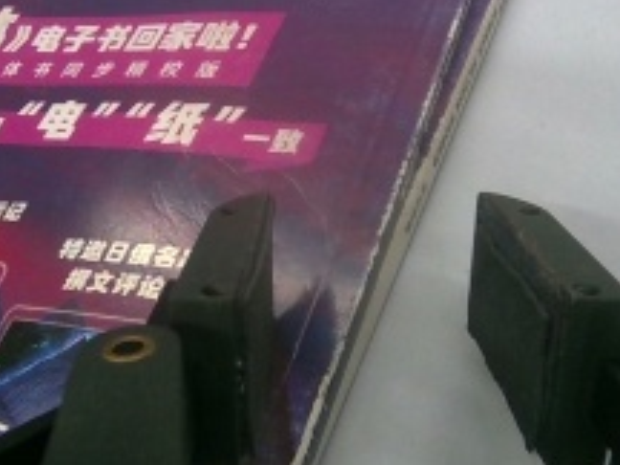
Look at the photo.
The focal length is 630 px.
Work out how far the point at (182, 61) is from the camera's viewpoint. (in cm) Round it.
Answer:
It's about 14 cm away.
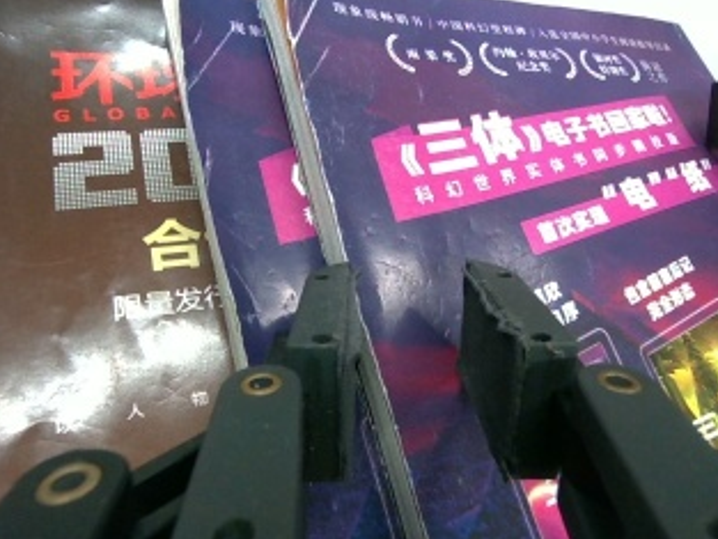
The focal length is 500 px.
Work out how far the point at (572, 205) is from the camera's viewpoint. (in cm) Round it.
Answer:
It's about 14 cm away.
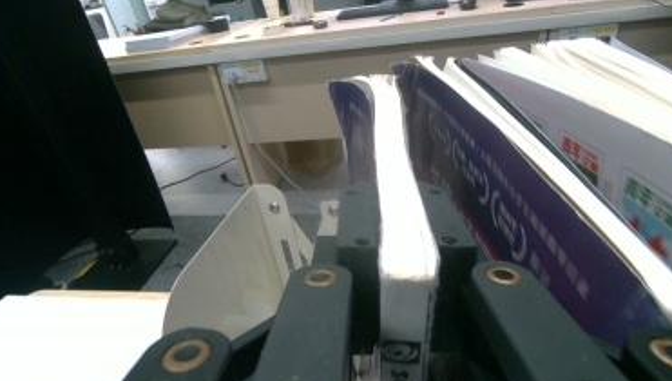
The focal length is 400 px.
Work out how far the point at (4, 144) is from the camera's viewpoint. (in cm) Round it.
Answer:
It's about 129 cm away.
